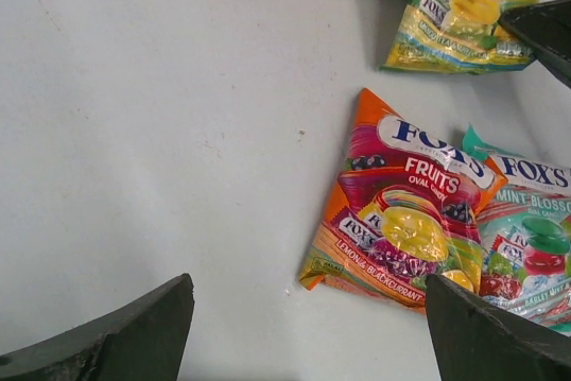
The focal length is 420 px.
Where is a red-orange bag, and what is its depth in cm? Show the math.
Position in the image: (410, 206)
Opposite edges: (383, 298), (437, 139)
Size in pixels = √((437 - 383)² + (298 - 139)²) = 168 px
True size ≈ 12.1 cm
Depth = focal length · true size / size in pixels = 420 · 12.1 / 168 = 30.2 cm
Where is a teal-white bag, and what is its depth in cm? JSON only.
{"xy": [537, 243], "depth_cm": 33.0}
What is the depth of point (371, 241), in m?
0.28
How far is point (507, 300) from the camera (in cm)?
31.5
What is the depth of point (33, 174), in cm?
22.6
